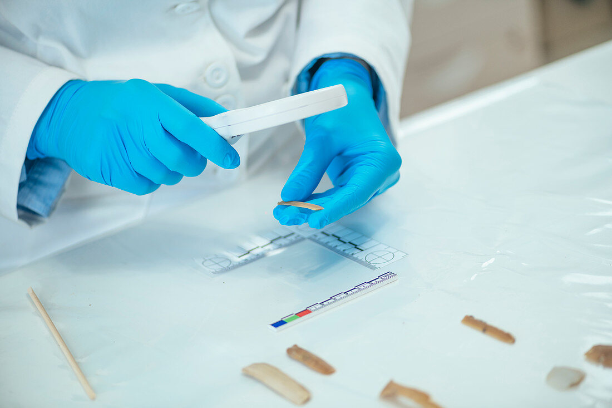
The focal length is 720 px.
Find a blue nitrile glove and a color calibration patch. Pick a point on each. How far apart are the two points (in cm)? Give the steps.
Blue nitrile glove: at (129, 133), depth ≈ 52.1 cm
Color calibration patch: at (332, 301), depth ≈ 46.5 cm
Offset across the image ≈ 18.4 cm
Depth offset = 52.1 - 46.5 = 5.6 cm
Distance = sqrt(offset across the image^2 + depth offset^2) = sqrt(18.4^2 + 5.6^2) = 19.2 cm
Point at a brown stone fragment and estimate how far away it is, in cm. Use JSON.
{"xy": [488, 329], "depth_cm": 42.7}
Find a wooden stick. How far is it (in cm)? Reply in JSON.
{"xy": [62, 345], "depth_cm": 45.6}
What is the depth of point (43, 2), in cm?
54.4
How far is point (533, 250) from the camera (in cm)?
49.3
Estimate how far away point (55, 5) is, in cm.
54.7
